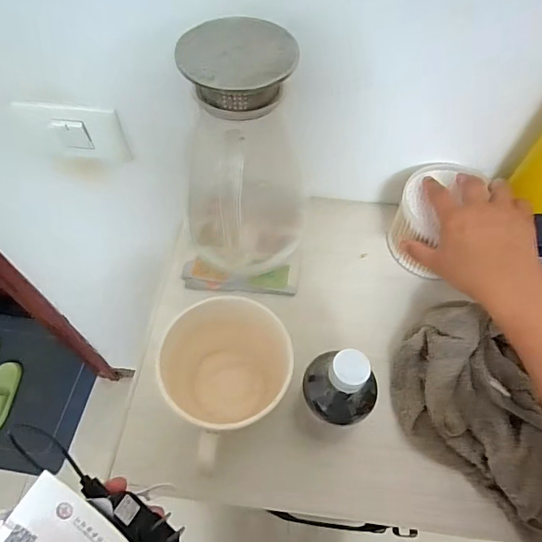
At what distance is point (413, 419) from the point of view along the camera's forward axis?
0.37 meters

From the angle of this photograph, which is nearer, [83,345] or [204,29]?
[204,29]

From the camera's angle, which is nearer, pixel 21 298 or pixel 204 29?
pixel 204 29

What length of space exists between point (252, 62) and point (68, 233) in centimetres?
89.7

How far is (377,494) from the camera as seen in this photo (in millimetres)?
355

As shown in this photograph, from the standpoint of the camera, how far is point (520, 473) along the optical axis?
330mm

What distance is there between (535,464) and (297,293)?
260 millimetres

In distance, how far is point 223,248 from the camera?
41.5 centimetres

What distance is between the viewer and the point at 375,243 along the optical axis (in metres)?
0.49

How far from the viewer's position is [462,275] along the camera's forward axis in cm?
34.6

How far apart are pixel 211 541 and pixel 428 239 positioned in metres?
1.06

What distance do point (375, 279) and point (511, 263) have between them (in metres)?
0.17

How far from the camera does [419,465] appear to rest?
0.36m

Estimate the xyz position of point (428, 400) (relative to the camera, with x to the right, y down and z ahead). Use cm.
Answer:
(14.4, 11.8, 37.0)

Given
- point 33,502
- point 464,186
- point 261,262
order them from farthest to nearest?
point 261,262 → point 464,186 → point 33,502

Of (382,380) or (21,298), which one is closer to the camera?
(382,380)

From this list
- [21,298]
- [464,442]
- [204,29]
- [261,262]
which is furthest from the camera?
[21,298]

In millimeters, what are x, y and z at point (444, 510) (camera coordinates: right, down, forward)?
(147, 203, 344)

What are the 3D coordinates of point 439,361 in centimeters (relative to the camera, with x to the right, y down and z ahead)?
(15.7, 8.4, 37.7)

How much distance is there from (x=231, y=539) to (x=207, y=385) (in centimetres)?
94.4

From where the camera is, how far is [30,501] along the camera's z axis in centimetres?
23.1

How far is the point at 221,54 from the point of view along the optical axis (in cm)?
29.4

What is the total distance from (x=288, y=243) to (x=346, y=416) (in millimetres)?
223
